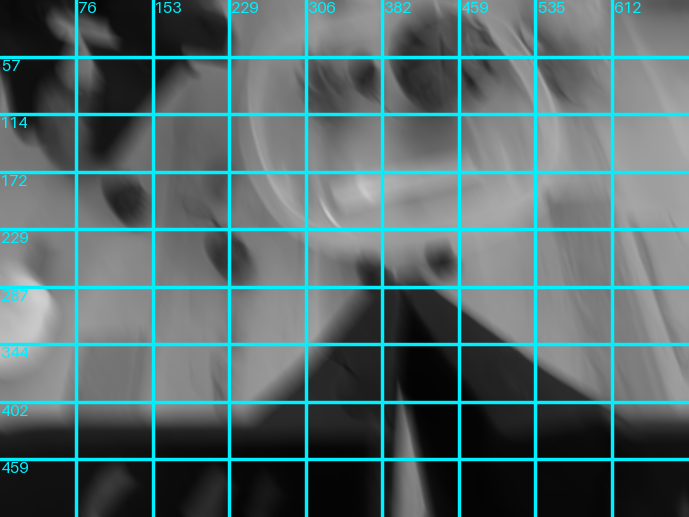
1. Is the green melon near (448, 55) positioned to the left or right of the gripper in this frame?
right
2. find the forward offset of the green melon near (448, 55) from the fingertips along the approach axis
24.7 centimeters
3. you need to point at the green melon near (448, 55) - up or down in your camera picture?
up
